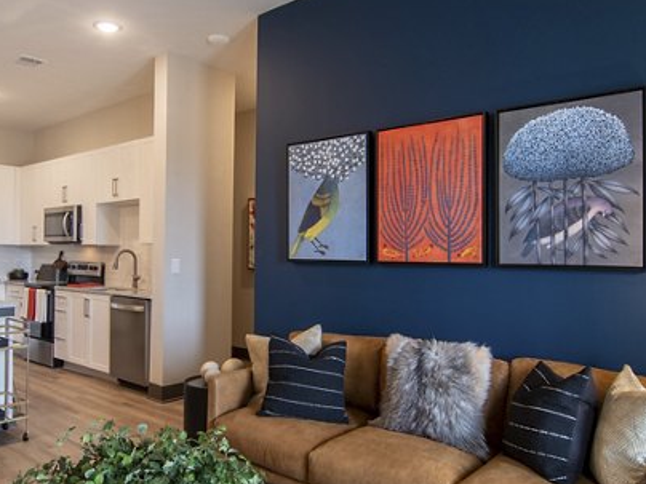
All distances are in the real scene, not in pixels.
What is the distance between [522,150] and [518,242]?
465 mm

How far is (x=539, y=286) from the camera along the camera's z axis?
114 inches

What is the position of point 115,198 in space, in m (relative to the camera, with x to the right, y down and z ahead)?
(-2.19, -0.46, 5.63)

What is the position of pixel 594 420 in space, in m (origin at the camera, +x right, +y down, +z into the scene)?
(1.06, 0.71, 2.28)

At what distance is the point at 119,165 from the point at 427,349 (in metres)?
4.10

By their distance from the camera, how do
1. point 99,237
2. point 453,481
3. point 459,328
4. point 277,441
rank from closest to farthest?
point 453,481, point 277,441, point 459,328, point 99,237

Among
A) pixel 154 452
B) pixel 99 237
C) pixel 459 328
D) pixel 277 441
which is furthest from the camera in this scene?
pixel 99 237

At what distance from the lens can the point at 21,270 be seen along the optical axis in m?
6.98

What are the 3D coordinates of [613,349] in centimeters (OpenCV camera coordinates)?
(133, 50, 270)

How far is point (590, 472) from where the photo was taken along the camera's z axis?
226 cm

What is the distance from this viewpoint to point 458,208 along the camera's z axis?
3.13m

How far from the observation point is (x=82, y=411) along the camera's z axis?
4361 millimetres

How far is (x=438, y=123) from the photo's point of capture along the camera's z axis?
3221mm

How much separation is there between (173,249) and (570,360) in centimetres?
324

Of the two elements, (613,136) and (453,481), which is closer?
(453,481)

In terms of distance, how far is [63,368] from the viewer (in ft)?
19.6

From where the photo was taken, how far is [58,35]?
4321mm

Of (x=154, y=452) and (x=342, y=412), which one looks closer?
(x=154, y=452)

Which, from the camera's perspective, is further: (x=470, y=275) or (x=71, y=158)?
(x=71, y=158)

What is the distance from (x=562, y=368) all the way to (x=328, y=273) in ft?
5.14

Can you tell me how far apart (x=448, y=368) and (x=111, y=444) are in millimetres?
1744

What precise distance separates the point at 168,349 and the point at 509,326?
9.74 ft

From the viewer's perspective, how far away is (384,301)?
3441mm
